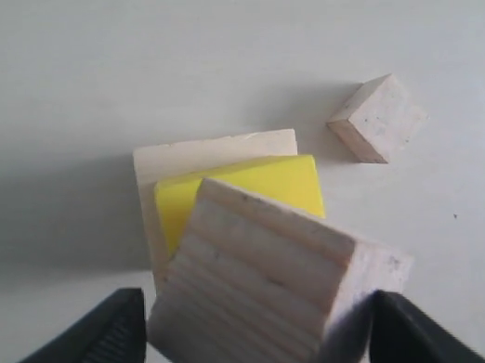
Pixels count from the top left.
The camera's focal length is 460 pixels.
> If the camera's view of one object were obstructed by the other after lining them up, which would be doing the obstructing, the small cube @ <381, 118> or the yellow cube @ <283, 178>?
the yellow cube
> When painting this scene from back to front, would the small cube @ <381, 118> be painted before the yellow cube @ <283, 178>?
yes
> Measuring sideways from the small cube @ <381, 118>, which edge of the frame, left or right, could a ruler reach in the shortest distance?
right
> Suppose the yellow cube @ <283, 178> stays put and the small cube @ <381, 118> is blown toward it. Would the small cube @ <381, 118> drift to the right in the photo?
no
